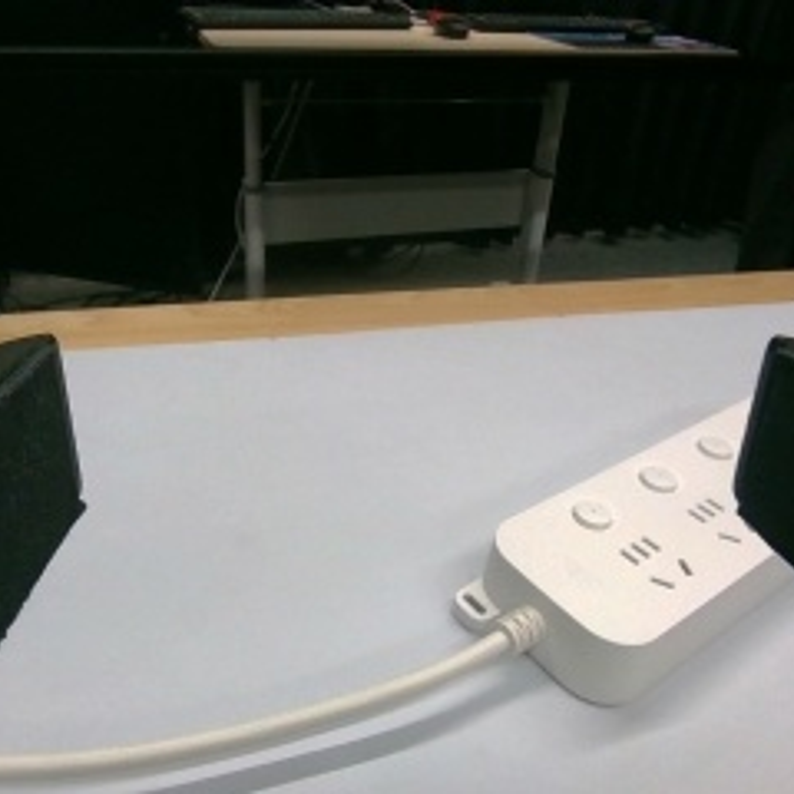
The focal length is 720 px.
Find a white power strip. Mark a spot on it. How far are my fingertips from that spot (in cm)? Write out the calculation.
Where the fingertips would meet: pixel (418, 410), depth: about 11.2 cm
White power strip: pixel (633, 557), depth: about 26.6 cm
Ahead = object depth - fingertip depth = 26.6 - 11.2 = 15.4 cm
Right of the fingertips: about 9.4 cm
Down from the fingertips: about 5.7 cm
Straight-line distance = sqrt(ahead^2 + right^2 + down^2) = sqrt(15.4^2 + 9.4^2 + 5.7^2) = 18.9 cm
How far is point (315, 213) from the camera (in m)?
1.90
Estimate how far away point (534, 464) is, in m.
0.36
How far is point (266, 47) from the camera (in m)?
1.10
